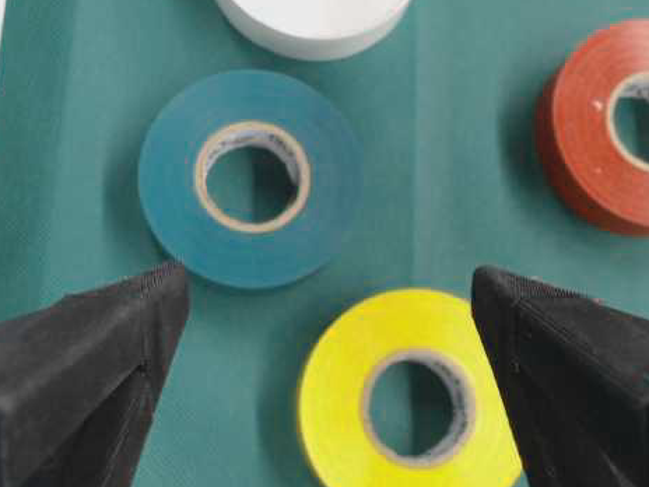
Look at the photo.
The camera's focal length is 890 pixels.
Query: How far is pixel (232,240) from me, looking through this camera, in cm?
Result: 27.9 cm
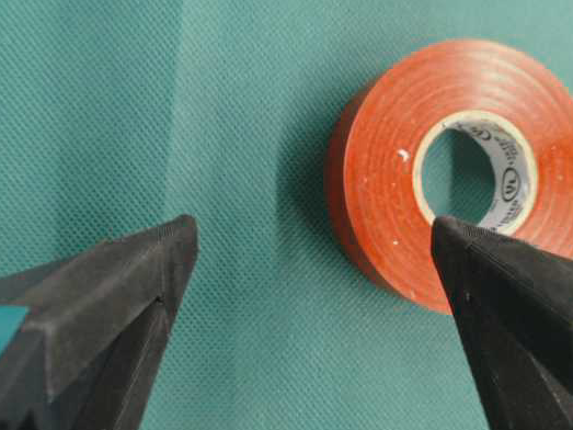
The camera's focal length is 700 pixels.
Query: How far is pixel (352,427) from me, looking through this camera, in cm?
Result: 19.5 cm
